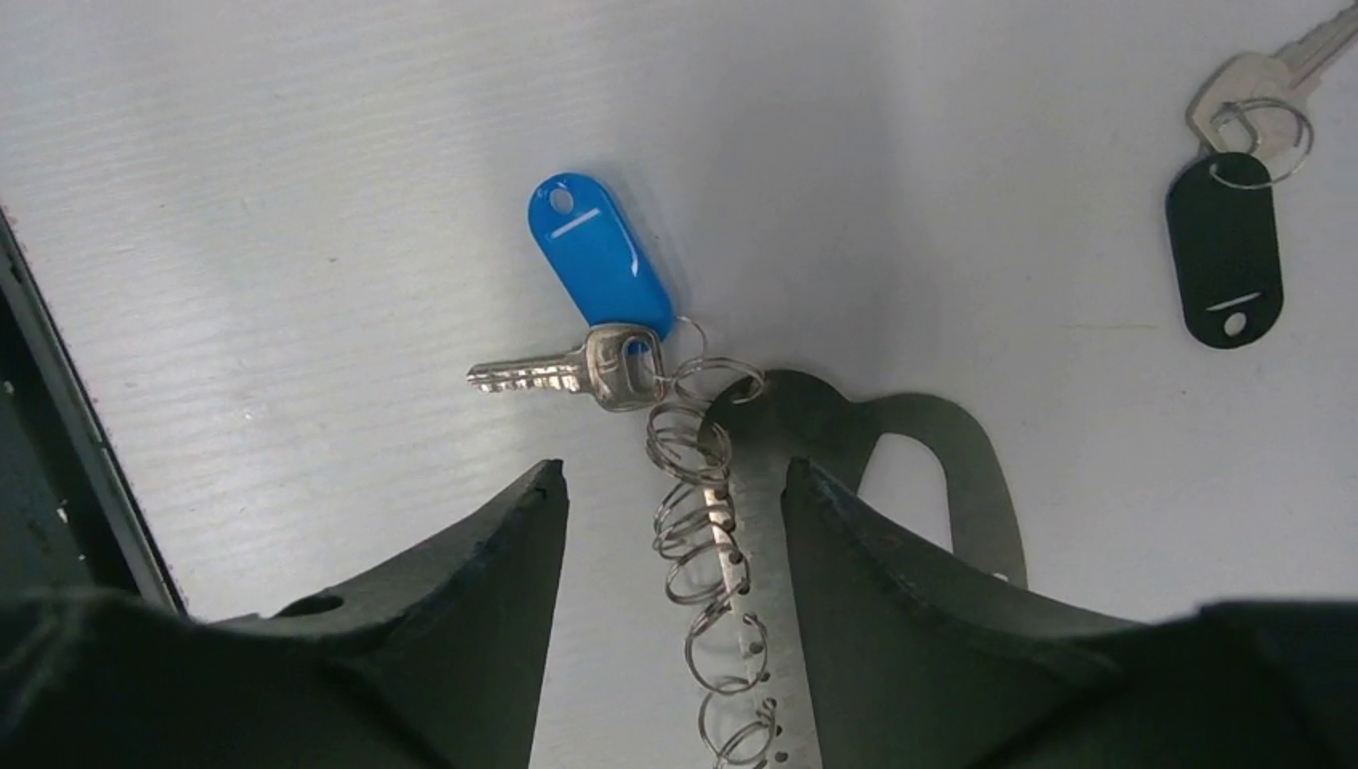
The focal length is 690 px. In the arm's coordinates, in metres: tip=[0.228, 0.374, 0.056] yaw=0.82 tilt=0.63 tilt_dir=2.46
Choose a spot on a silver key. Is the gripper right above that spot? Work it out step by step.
Silver key: at (601, 369)
Going straight down, the gripper lands at: (682, 421)
Error right in the image ≈ -0.021 m
Error up in the image ≈ 0.015 m
Image right, in the arm's axes = (cos(yaw), sin(yaw)) = (cos(0.82), sin(0.82)) = (0.682, 0.731)
Image up, in the arm's axes = (-sin(yaw), cos(yaw)) = (-0.731, 0.682)
Move = error right · image right + error up · image up = -0.021 · (0.682, 0.731) + 0.015 · (-0.731, 0.682) = (-0.025, -0.005) m
New position = tip + move = (0.228, 0.374) + (-0.025, -0.005) = (0.203, 0.369) m
Distance to move = √((-0.025)² + (-0.005)²) = 0.025 m
Lined up (within 0.02 m)? 0.025 ≥ 0.02, so no
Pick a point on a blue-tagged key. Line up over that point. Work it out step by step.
Blue-tagged key: at (596, 257)
Going straight down, the gripper lands at: (682, 421)
Error right in the image ≈ -0.020 m
Error up in the image ≈ 0.044 m
Image right, in the arm's axes = (cos(yaw), sin(yaw)) = (cos(0.82), sin(0.82)) = (0.682, 0.731)
Image up, in the arm's axes = (-sin(yaw), cos(yaw)) = (-0.731, 0.682)
Move = error right · image right + error up · image up = -0.020 · (0.682, 0.731) + 0.044 · (-0.731, 0.682) = (-0.046, 0.015) m
New position = tip + move = (0.228, 0.374) + (-0.046, 0.015) = (0.182, 0.389) m
Distance to move = √((-0.046)² + 0.015²) = 0.048 m
Lined up before the move (within 0.02 m)? 0.048 ≥ 0.02, so no
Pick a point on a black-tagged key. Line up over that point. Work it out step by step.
Black-tagged key: at (1224, 225)
Going straight down, the gripper lands at: (682, 421)
Error right in the image ≈ 0.131 m
Error up in the image ≈ 0.051 m
Image right, in the arm's axes = (cos(yaw), sin(yaw)) = (cos(0.82), sin(0.82)) = (0.682, 0.731)
Image up, in the arm's axes = (-sin(yaw), cos(yaw)) = (-0.731, 0.682)
Move = error right · image right + error up · image up = 0.131 · (0.682, 0.731) + 0.051 · (-0.731, 0.682) = (0.052, 0.131) m
New position = tip + move = (0.228, 0.374) + (0.052, 0.131) = (0.280, 0.505) m
Distance to move = √(0.052² + 0.131²) = 0.141 m
Lined up before the move (within 0.02 m)? 0.141 ≥ 0.02, so no
